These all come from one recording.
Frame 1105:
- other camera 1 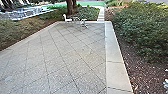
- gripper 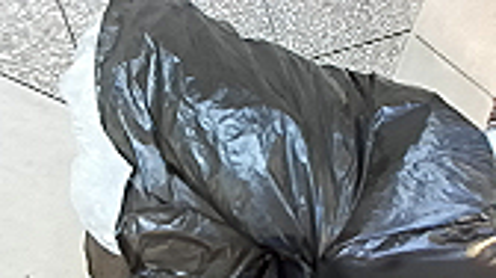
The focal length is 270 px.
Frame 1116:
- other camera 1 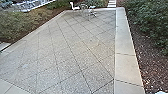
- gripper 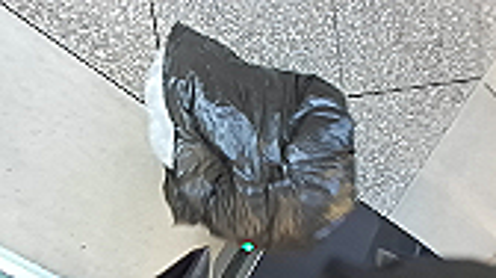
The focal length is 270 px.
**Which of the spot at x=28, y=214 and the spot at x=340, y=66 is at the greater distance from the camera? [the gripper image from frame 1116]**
The spot at x=340, y=66.

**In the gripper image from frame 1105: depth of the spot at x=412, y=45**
Roughly 99.6 centimeters.

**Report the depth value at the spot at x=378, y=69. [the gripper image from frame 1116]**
Roughly 89.8 centimeters.

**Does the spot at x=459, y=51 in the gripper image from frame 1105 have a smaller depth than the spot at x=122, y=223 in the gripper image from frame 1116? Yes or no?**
No.

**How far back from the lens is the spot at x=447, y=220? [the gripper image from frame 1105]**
Roughly 12.1 centimeters.

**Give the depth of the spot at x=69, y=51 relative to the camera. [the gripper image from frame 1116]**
Roughly 66.5 centimeters.

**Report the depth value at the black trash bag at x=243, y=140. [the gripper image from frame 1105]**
Roughly 12.4 centimeters.

